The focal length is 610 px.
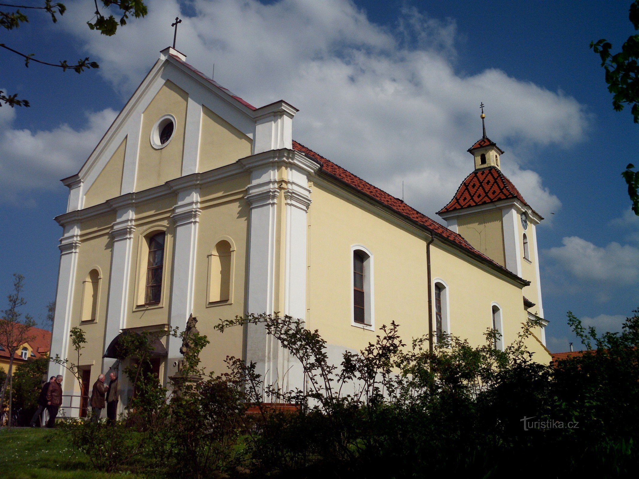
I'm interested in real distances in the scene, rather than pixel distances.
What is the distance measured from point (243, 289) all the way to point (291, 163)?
3.59 meters

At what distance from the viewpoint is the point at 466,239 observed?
34.1 m

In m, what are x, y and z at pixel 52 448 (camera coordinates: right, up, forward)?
(-4.90, -3.83, 11.20)

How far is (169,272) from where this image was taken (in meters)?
18.1

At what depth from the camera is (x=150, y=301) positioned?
18656mm

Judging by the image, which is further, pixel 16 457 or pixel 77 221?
pixel 77 221

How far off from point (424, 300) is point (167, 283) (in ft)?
29.0

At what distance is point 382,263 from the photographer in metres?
19.4

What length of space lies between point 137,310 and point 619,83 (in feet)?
49.2

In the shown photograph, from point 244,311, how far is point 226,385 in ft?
24.6

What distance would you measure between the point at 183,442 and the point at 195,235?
33.8ft

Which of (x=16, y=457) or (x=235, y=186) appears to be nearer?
(x=16, y=457)

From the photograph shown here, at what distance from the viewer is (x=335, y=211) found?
17.8 metres

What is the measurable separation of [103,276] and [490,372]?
15.1 m

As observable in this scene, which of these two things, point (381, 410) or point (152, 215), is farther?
point (152, 215)

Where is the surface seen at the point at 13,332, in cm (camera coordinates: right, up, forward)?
(-1436, -437, 2855)

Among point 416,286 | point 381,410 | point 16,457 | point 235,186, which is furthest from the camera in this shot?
point 416,286

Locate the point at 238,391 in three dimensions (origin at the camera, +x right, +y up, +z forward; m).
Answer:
(-1.15, -2.16, 8.68)

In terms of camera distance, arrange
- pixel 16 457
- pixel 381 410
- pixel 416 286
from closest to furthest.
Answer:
1. pixel 381 410
2. pixel 16 457
3. pixel 416 286

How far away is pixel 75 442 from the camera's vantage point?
350 inches

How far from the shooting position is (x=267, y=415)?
8.99 meters

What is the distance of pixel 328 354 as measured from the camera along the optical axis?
1580cm

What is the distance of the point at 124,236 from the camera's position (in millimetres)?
19781
